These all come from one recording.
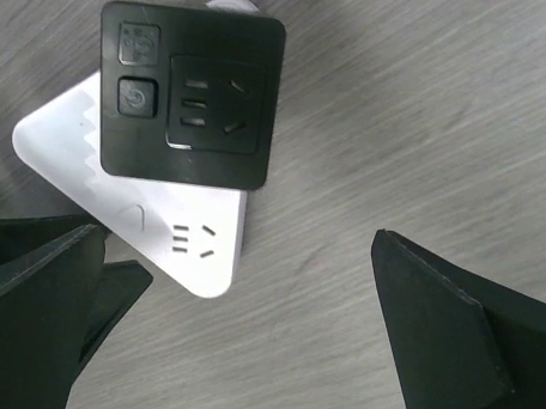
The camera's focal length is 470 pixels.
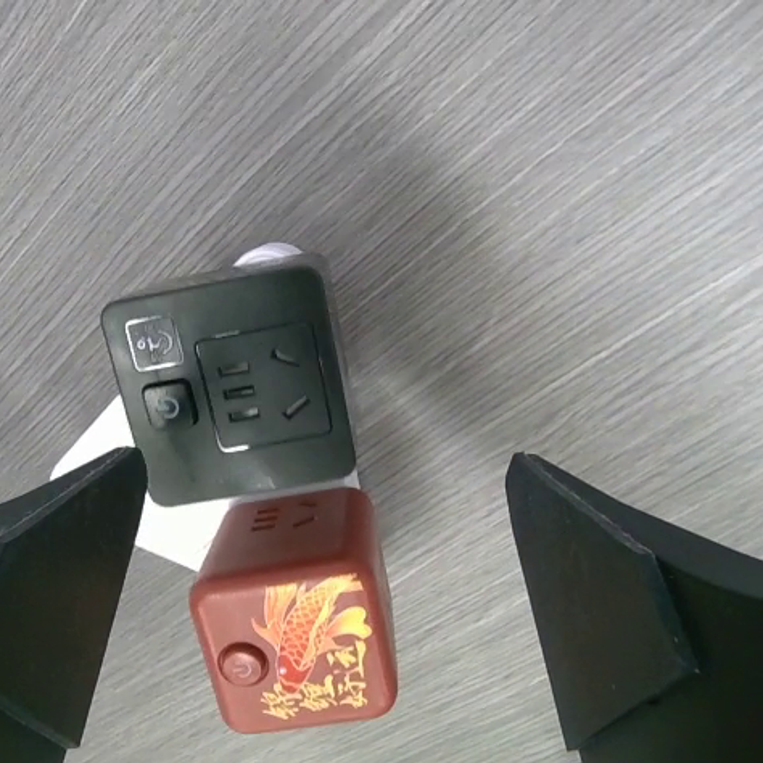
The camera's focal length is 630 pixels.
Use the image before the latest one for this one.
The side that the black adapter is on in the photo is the left.
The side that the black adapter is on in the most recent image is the left.
